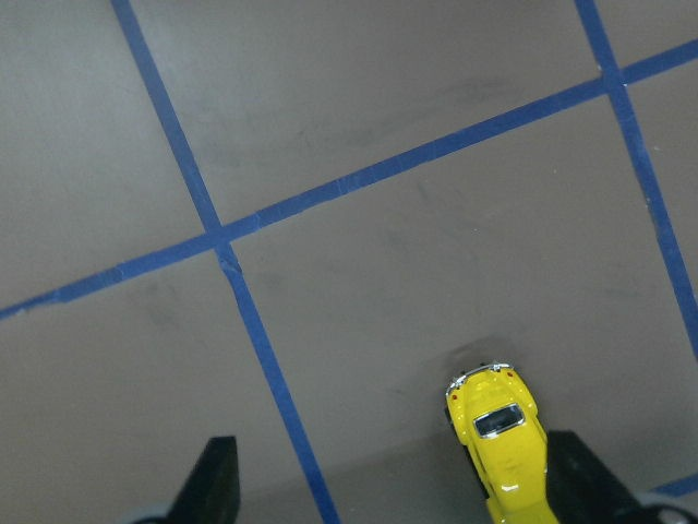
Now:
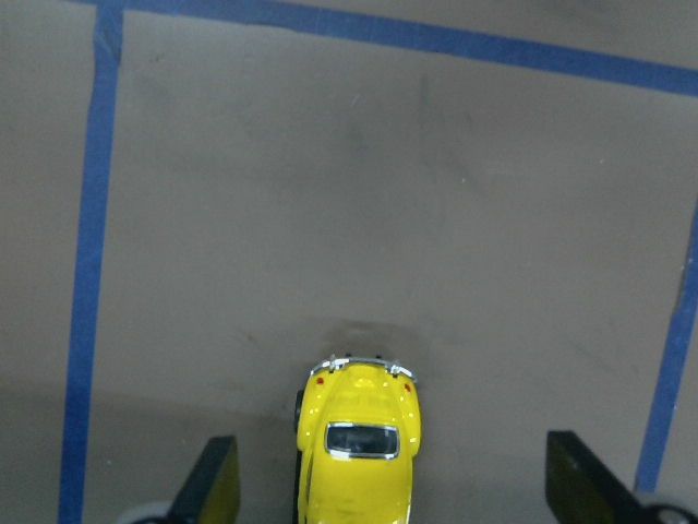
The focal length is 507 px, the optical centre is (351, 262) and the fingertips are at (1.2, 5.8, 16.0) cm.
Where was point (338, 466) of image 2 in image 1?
[493, 443]
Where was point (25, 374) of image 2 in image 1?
[278, 480]
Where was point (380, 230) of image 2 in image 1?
[441, 286]
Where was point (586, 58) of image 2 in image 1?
[508, 116]
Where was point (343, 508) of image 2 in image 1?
[507, 466]
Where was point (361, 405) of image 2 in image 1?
[487, 399]
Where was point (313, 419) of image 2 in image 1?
[463, 422]
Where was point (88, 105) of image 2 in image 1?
[237, 305]
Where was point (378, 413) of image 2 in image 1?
[500, 399]
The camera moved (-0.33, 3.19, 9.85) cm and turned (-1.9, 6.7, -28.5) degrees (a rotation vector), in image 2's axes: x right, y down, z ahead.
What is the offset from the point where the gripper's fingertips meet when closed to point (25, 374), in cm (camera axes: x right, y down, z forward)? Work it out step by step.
In image 1: (278, 480)
Lens distortion: small
With the camera's turn undone = (278, 480) rotated by (1.9, -6.7, 28.5) degrees = (125, 391)
Parallax in x = 125 - 25 = 100 px
Pixels from centre = 125 - 351 = -226 px
Depth = (focal length * move right - pixels from centre * move ahead) / parallax = (507 * (-0.33) - (-226) * 9.85) / 100 = (-167.31 - (-2226.1)) / 100 = 2058.79 / 100 = 20.6 cm
Right of the camera = (x - centre x) * depth / focal length = (25 - 351) * 20.6 / 507 = -13.2 cm
Down from the camera = (y - centre y) * depth / focal length = (374 - 262) * 20.6 / 507 = 4.6 cm
Offset = (right, down, depth) - fingertips = (-13.2, 4.6, 20.6) - (1.2, 5.8, 16.0) = (-14.4, -1.2, 4.6) cm
Would the fingertips close on that exact spot? no
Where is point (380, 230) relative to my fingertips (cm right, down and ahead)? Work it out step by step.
In image 1: (441, 286)
Lens distortion: small
With the camera's turn undone = (441, 286) rotated by (1.9, -6.7, 28.5) degrees = (365, 295)
Parallax in y = 295 - 230 = 65 px
Pixels from centre = 295 - 262 = 33 px
Depth = (focal length * move down - pixels from centre * move ahead) / parallax = (507 * 3.19 - 33 * 9.85) / 65 = (1617.33 - 325.05) / 65 = 1292.28 / 65 = 19.9 cm
Right of the camera = (x - centre x) * depth / focal length = (380 - 351) * 19.9 / 507 = 1.1 cm
Down from the camera = (y - centre y) * depth / focal length = (230 - 262) * 19.9 / 507 = -1.3 cm
Offset = (right, down, depth) - fingertips = (1.1, -1.3, 19.9) - (1.2, 5.8, 16.0) = (-0.1, -7.1, 3.9) cm
Would the fingertips close on that exact spot? no
